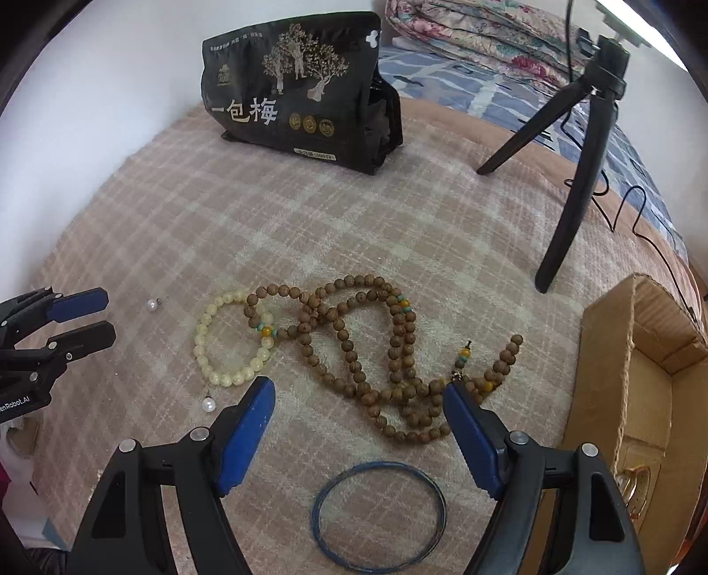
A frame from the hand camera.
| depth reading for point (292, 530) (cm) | 10.7 |
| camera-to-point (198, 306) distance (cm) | 16.7 |
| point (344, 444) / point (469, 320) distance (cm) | 10.4 |
